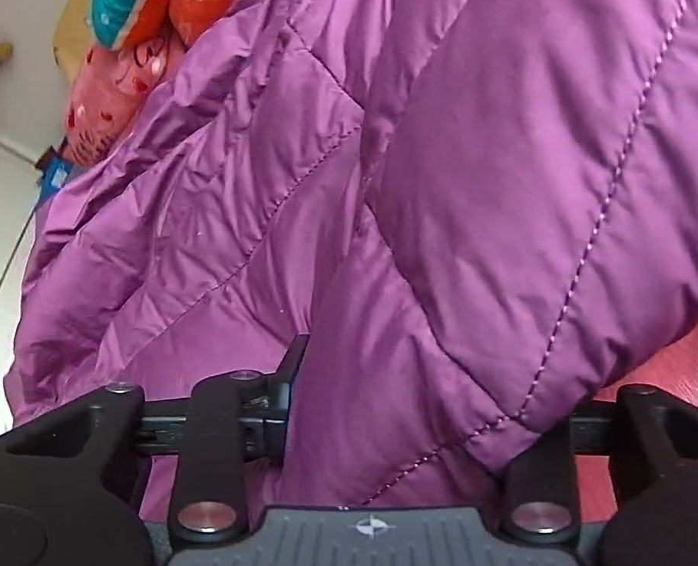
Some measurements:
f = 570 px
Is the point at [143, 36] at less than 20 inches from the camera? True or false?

False

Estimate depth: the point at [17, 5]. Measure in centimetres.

Around 176.2 centimetres

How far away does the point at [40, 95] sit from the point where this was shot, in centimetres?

Around 215.7 centimetres

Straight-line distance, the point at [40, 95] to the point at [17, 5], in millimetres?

Around 469 millimetres

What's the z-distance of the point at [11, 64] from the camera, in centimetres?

Around 200.4 centimetres

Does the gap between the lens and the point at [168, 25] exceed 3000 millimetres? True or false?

False

